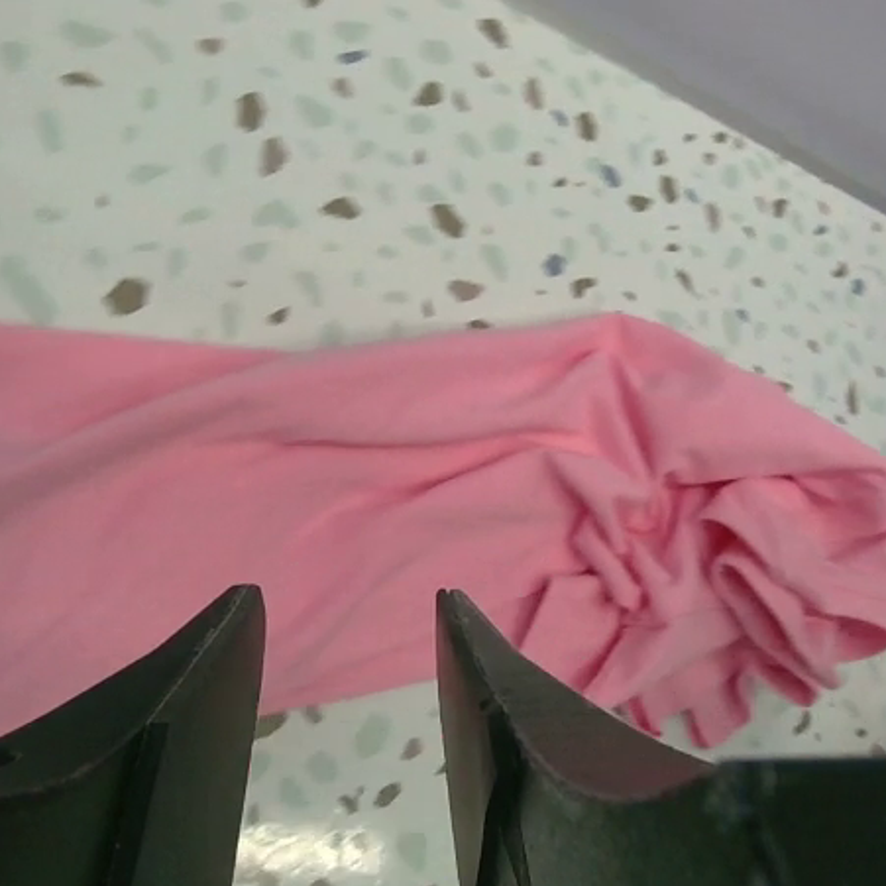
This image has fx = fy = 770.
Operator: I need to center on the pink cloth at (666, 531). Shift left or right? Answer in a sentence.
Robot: To bring the tool in line with the pink cloth, nudge it right.
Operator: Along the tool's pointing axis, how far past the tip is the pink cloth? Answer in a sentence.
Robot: The forward distance from the fingertips along the gripper's pointing direction to the pink cloth is 17.4 cm.
